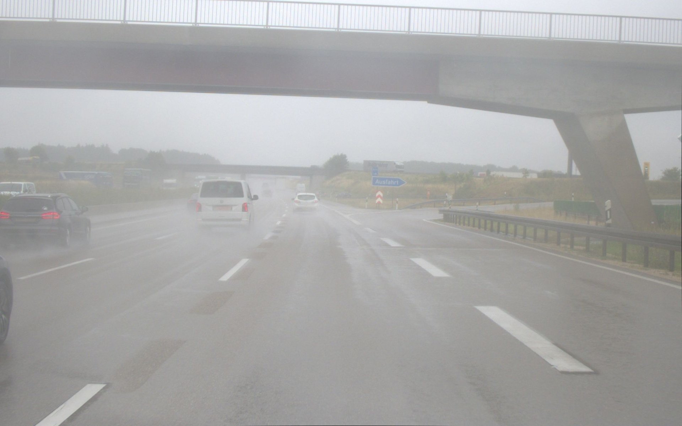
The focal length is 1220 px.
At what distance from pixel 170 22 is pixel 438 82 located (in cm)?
972

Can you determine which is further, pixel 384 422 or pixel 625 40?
pixel 625 40

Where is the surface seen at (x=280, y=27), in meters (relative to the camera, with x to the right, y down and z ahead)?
(-2.03, -6.27, 42.33)

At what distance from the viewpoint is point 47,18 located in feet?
139

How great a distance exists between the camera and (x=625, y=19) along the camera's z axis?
4245 centimetres

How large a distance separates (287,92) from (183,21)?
5.93 meters

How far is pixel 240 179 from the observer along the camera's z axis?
40933mm

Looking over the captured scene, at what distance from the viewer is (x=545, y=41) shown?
42.6 meters

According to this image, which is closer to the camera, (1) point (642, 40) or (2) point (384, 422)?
(2) point (384, 422)

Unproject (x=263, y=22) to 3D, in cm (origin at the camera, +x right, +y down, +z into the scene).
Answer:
(-260, -642, 4224)

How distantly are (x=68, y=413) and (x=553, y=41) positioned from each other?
36161mm

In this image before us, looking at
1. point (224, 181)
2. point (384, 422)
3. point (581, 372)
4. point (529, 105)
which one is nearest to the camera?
point (384, 422)

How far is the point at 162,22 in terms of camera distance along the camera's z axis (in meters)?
42.2

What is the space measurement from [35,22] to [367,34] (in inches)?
452

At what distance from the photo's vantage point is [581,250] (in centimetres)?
3306

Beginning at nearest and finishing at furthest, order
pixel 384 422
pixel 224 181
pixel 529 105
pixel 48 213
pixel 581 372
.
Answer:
pixel 384 422 → pixel 581 372 → pixel 48 213 → pixel 224 181 → pixel 529 105

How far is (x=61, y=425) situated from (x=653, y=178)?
125 feet

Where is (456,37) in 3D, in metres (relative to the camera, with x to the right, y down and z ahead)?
(4.08, -5.91, 42.33)

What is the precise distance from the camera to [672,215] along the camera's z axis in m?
45.8

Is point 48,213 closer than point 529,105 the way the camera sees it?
Yes

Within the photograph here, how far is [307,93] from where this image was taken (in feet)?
153

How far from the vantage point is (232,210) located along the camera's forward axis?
134ft

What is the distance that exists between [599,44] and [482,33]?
13.5ft
